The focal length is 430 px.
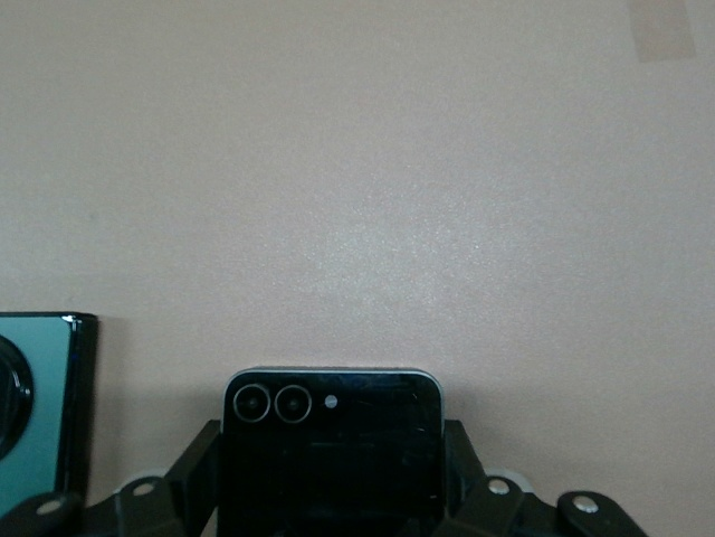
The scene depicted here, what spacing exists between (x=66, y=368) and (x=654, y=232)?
0.213 m

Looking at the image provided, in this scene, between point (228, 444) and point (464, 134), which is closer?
point (228, 444)

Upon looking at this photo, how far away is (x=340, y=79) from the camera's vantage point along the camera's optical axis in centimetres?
16.9

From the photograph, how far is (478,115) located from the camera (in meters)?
0.167

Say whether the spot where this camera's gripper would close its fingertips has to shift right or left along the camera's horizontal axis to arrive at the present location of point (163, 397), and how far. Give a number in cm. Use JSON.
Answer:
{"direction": "left", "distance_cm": 5.9}

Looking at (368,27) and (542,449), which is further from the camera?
(368,27)

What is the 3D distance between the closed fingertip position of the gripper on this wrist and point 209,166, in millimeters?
113

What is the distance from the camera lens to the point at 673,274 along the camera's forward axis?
157mm

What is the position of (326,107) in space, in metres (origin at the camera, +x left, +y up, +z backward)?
(0.013, 0.064, -0.168)

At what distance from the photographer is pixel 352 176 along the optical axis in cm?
16.3

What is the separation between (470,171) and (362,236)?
0.157 feet

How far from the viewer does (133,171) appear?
0.164 metres

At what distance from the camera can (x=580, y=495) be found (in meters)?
0.104

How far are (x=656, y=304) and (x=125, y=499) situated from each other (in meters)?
0.178

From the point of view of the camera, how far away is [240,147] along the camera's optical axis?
166 mm

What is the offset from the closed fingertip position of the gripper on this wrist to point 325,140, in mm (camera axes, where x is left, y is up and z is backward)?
(3, 113, -1)

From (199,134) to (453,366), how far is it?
5.08 inches

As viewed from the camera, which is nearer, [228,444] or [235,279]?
[228,444]

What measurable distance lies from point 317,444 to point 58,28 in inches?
7.49

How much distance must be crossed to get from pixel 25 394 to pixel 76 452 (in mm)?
25

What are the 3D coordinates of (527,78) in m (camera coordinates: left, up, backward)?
(-0.065, 0.076, -0.169)

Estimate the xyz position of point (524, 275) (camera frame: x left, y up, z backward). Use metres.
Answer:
(-0.060, -0.001, -0.157)

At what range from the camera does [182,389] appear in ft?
0.501

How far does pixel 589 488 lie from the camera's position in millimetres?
147
